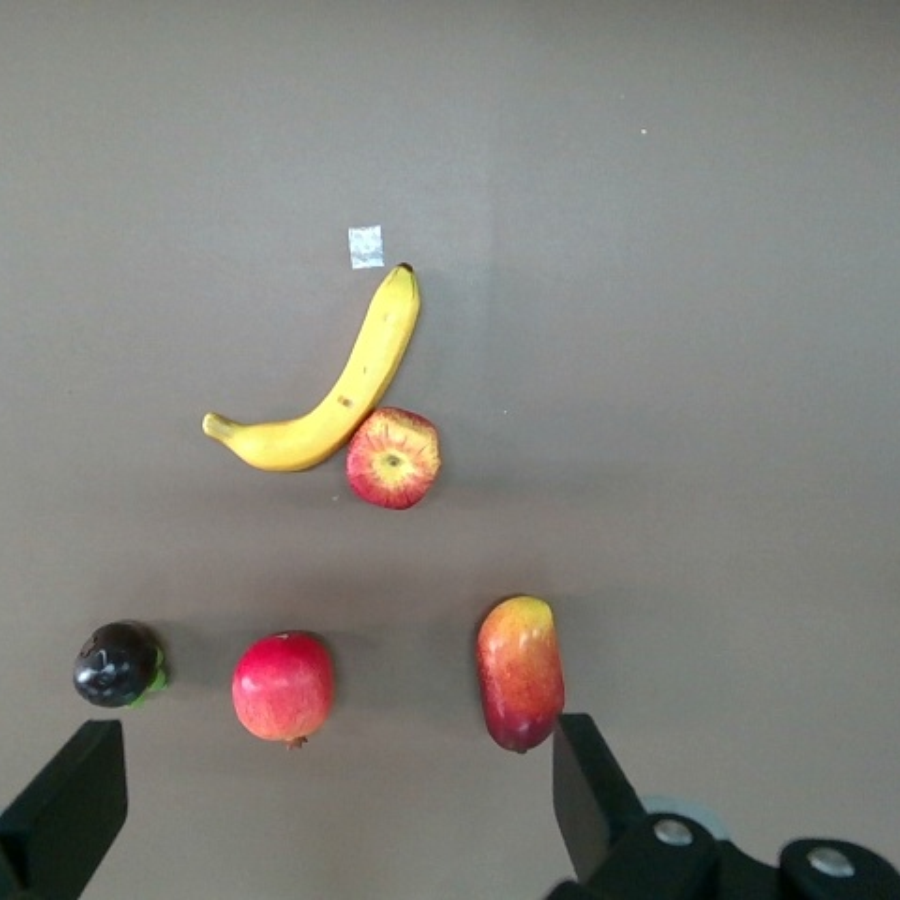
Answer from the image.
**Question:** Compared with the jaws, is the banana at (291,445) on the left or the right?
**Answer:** left

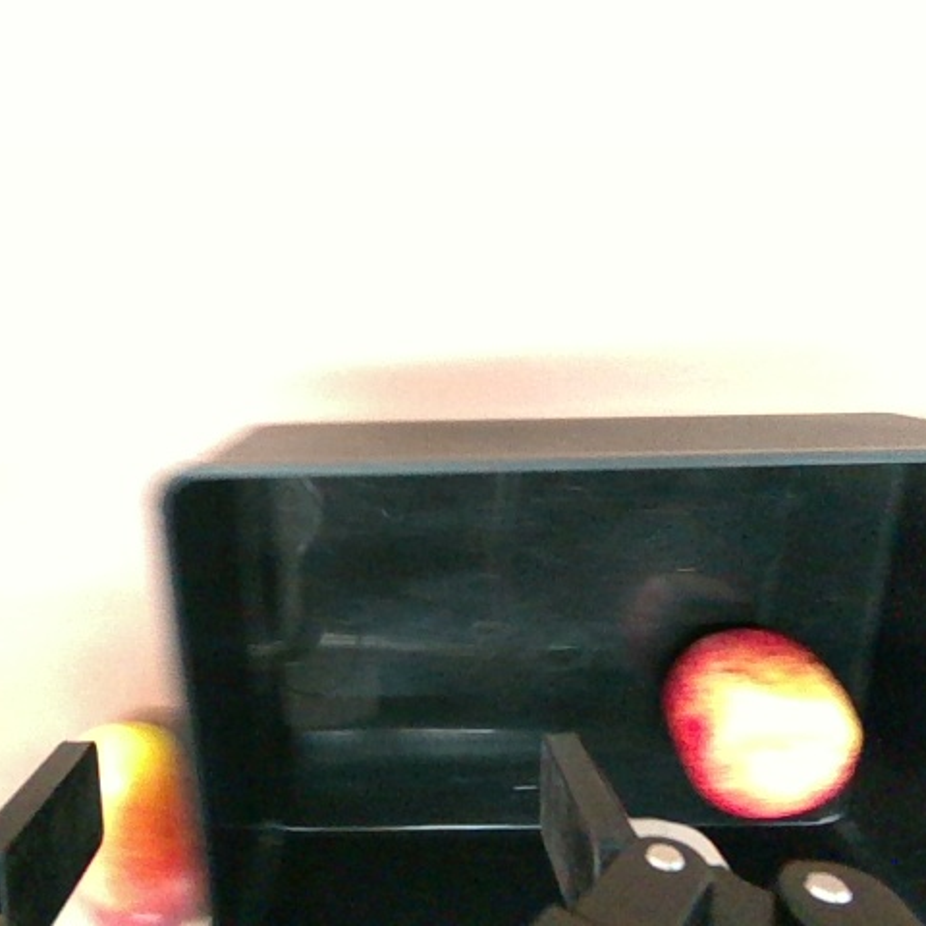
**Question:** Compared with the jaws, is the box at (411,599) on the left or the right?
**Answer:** right

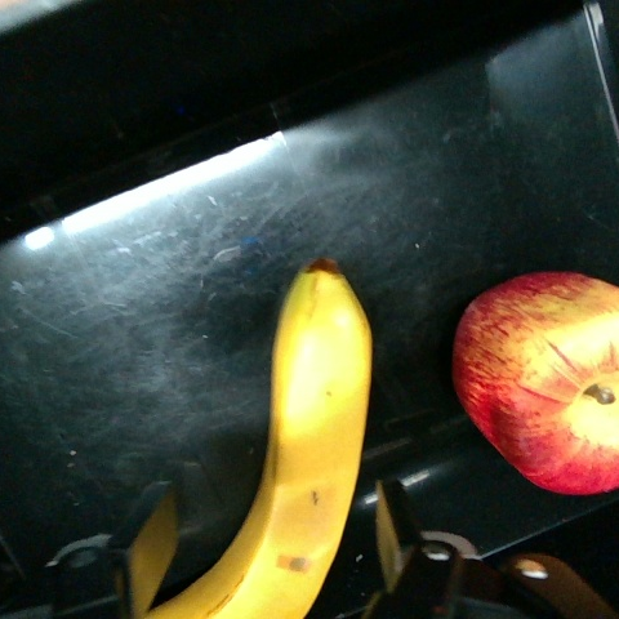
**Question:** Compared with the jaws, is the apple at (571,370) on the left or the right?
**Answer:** right

